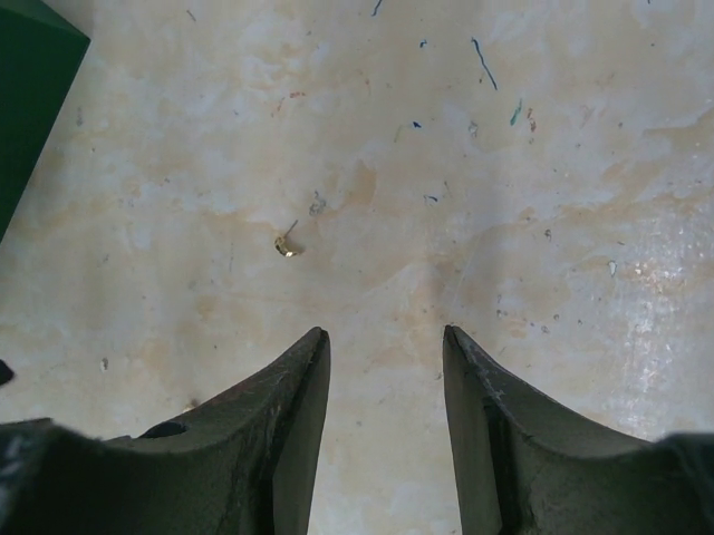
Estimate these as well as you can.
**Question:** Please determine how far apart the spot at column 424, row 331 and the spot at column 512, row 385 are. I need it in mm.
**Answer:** approximately 135 mm

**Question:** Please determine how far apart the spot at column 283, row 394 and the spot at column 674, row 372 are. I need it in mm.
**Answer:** approximately 180 mm

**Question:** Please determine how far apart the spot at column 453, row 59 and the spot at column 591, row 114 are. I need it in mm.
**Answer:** approximately 64 mm

